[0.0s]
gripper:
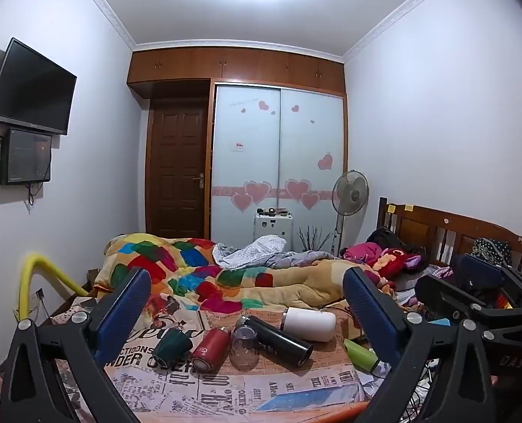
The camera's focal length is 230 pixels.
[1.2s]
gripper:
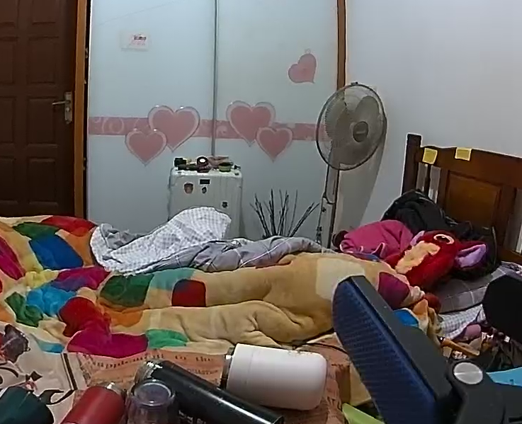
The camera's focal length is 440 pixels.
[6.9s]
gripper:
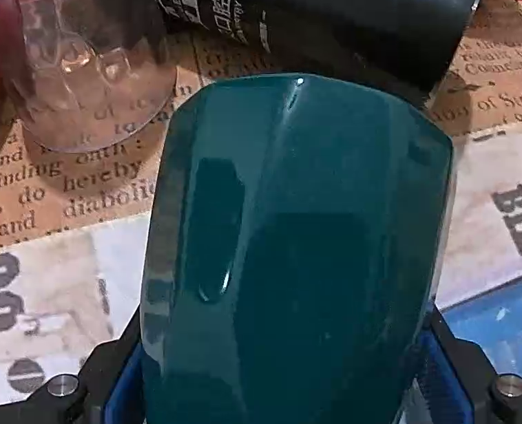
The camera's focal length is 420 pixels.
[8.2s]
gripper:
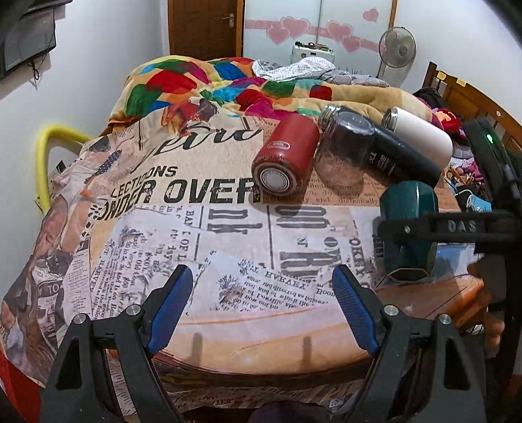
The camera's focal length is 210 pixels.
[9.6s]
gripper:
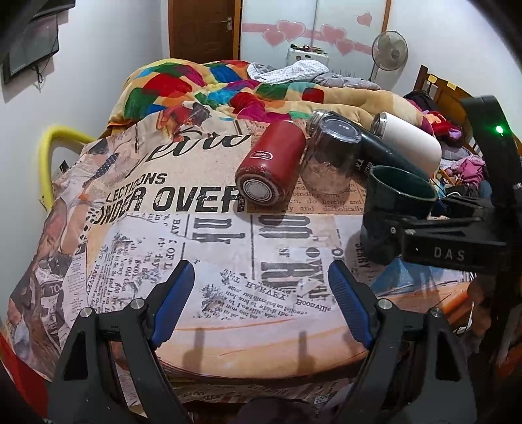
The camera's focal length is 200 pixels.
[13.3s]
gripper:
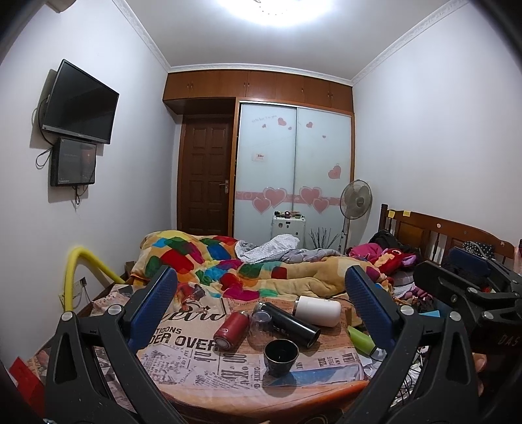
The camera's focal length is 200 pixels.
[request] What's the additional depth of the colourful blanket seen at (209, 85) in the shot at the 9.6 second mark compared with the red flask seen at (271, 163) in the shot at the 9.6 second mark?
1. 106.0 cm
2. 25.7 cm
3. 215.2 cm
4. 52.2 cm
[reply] 4. 52.2 cm
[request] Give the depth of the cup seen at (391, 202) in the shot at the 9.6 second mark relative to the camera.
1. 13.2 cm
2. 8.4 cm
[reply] 1. 13.2 cm
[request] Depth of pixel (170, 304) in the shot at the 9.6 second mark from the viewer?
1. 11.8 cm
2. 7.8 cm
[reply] 2. 7.8 cm
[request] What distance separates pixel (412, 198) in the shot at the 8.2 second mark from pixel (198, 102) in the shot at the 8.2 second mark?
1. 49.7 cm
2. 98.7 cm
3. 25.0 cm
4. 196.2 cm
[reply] 1. 49.7 cm
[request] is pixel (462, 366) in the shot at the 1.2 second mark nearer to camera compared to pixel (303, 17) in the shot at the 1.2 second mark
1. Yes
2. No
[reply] 1. Yes
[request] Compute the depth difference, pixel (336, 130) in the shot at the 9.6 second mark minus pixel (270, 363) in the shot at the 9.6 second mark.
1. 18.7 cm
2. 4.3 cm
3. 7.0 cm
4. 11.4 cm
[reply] 3. 7.0 cm
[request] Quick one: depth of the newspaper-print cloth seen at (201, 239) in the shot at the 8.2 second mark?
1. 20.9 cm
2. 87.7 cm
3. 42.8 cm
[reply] 1. 20.9 cm
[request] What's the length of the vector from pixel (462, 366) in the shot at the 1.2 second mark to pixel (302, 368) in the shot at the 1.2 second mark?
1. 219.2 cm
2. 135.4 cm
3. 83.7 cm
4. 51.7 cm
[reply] 4. 51.7 cm
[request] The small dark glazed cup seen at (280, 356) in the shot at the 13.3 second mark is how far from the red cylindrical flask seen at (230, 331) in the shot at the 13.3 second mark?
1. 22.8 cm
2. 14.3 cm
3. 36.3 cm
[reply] 2. 14.3 cm
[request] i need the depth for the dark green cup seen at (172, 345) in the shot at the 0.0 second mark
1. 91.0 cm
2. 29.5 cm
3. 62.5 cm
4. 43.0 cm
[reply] 4. 43.0 cm
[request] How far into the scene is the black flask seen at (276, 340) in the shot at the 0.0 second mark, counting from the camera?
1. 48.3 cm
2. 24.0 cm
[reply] 1. 48.3 cm
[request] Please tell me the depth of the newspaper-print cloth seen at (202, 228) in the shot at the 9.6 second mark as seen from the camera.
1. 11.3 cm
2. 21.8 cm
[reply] 2. 21.8 cm
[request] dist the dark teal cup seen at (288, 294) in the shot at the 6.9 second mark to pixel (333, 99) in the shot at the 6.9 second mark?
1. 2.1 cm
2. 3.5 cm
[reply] 2. 3.5 cm
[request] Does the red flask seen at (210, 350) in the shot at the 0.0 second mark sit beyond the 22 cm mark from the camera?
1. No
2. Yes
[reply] 2. Yes
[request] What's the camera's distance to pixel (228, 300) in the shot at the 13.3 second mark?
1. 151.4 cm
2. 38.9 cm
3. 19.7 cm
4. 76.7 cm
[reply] 4. 76.7 cm
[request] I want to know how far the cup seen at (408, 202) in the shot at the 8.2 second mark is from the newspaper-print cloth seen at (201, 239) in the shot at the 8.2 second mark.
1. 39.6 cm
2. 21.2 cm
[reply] 2. 21.2 cm
